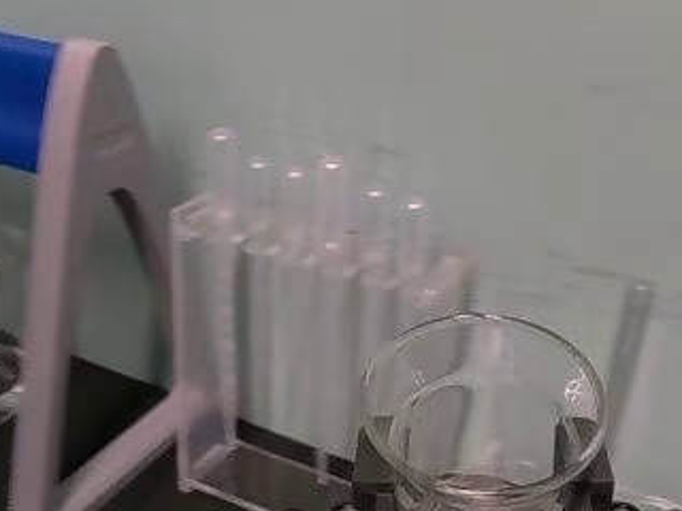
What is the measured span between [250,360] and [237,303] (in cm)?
4.4

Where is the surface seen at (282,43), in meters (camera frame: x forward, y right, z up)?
(0.473, -0.033, 0.120)

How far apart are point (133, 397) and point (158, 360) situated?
30 millimetres

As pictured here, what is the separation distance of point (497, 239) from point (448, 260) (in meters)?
0.044

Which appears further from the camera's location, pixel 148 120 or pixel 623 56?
pixel 148 120

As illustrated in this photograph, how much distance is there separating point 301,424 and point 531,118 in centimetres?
27.2

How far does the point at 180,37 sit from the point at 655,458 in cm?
36.6

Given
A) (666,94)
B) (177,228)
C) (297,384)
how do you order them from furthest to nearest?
(297,384), (177,228), (666,94)

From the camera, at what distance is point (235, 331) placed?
56.3 centimetres

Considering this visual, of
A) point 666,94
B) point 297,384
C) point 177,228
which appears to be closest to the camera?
point 666,94

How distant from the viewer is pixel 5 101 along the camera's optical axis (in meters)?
0.459

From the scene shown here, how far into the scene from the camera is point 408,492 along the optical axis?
14.8cm

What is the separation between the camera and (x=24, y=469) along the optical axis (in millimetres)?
480

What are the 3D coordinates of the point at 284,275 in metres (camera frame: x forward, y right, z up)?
(0.531, -0.034, -0.012)

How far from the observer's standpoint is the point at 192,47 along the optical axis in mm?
508

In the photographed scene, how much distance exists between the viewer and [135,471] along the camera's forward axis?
546mm

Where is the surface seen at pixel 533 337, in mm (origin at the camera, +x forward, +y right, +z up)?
(163, 38, -16)

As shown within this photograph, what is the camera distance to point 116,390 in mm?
631

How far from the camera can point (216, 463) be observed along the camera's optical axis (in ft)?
1.813

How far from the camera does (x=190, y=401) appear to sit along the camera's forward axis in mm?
514

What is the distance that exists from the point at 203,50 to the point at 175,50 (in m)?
0.021

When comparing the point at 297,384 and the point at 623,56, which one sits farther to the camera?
the point at 297,384
